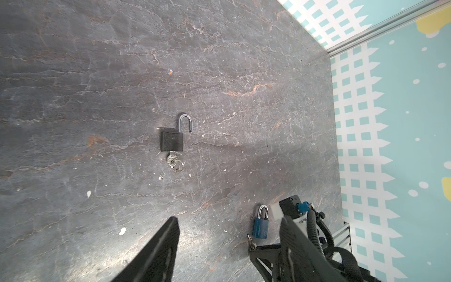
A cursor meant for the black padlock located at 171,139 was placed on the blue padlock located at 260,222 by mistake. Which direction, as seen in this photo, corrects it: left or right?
left

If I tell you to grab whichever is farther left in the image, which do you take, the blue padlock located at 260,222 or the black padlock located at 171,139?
the black padlock

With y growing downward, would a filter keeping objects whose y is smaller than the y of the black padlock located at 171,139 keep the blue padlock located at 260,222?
no

